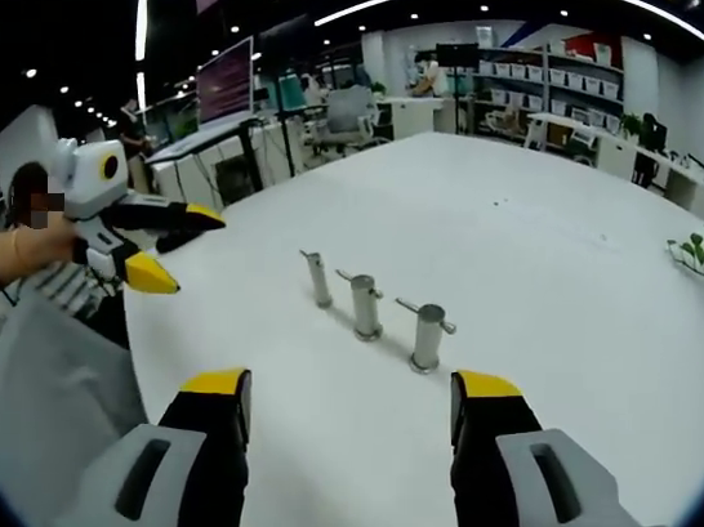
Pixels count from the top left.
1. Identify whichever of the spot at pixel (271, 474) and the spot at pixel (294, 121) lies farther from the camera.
spot at pixel (294, 121)
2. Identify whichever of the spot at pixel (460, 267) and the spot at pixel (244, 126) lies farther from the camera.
spot at pixel (244, 126)
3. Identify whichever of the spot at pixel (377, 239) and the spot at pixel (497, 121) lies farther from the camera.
spot at pixel (497, 121)
